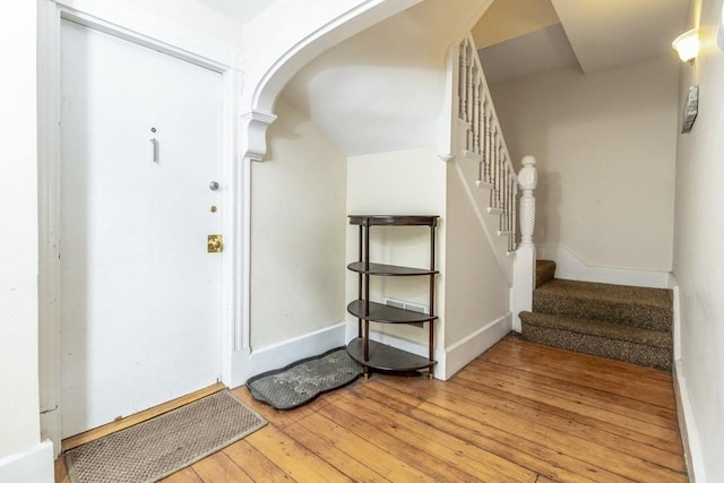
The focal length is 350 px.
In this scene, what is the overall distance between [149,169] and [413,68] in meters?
1.47

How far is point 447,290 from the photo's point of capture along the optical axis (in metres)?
2.19

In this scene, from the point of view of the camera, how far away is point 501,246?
2.88 metres

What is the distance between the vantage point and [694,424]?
134 centimetres

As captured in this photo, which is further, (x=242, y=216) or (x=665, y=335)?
(x=665, y=335)

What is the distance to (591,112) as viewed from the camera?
351 cm

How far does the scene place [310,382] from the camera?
2049mm

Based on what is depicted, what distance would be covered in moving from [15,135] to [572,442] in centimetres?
254

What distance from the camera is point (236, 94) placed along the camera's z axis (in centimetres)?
195

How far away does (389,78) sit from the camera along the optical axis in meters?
1.93

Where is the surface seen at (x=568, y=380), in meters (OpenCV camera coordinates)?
(1.29, 0.87, 2.17)

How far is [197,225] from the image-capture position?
189 centimetres

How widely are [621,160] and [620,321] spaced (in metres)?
1.64

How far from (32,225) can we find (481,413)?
6.96ft

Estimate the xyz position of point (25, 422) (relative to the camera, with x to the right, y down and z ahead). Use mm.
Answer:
(-1221, 656, 1259)

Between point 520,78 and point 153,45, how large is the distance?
3.75 meters

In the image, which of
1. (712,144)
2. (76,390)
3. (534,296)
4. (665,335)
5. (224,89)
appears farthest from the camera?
(534,296)

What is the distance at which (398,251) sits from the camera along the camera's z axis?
7.93 feet

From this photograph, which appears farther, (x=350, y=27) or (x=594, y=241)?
(x=594, y=241)

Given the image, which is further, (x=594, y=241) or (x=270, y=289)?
(x=594, y=241)

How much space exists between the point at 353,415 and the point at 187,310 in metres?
1.04

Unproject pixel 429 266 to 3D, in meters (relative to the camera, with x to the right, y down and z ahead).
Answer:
(0.44, 0.16, 2.26)

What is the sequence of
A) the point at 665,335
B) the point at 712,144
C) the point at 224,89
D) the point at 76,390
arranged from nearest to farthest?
the point at 712,144, the point at 76,390, the point at 224,89, the point at 665,335
